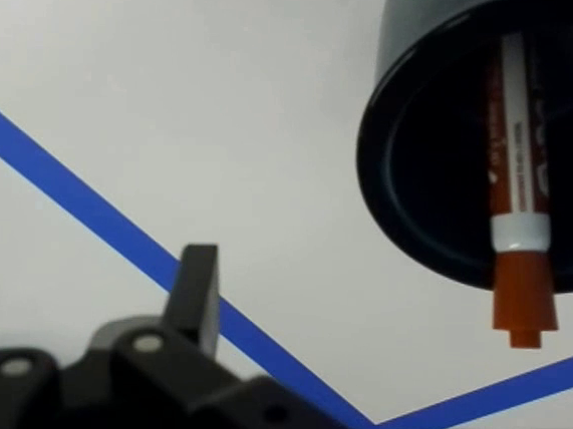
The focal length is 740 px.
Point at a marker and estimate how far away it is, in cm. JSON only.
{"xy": [519, 196], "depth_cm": 22.5}
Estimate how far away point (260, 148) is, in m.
0.34
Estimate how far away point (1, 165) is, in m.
0.37
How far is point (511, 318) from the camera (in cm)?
21.9
